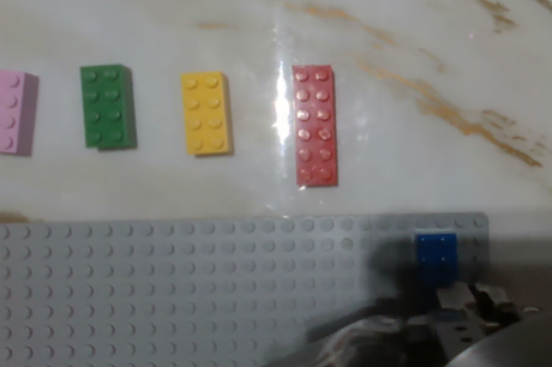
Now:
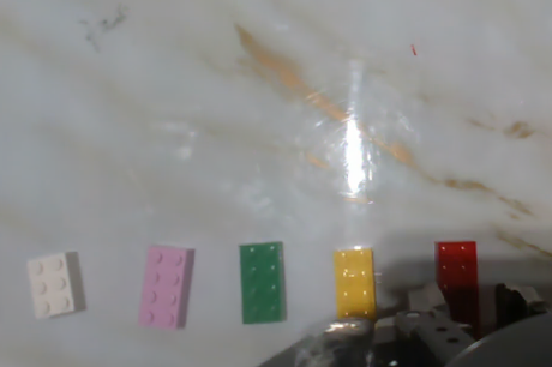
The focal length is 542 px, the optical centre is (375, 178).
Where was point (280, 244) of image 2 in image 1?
[125, 69]
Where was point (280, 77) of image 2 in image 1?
out of view
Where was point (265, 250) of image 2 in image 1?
[105, 74]
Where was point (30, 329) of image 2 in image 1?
out of view
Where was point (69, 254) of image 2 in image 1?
out of view
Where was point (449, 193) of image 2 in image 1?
[307, 22]
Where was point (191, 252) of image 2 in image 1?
[33, 78]
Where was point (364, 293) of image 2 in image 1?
[213, 118]
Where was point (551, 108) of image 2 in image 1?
out of view
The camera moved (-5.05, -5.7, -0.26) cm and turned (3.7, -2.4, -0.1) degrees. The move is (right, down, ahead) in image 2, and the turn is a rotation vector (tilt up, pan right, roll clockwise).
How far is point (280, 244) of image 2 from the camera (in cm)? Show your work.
In image 1: (125, 69)
Lens distortion: small
Without the rotation = (125, 69) rotated by (-3.7, 2.4, 0.1) degrees = (155, 106)
Disparity in y = 106 - 244 = -138 px
Pixels from centre = 106 - 178 = -72 px
Depth = (focal length * move down - pixels from centre * move ahead) / disparity = (542 * (-5.7) - (-72) * (-0.26)) / (-138) = (-3089.4 - 18.72) / (-138) = -3108.12 / (-138) = 22.5 cm
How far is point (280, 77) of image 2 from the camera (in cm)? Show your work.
In image 1: out of view, so can't triangulate
Estimated depth ~ 23.6 cm
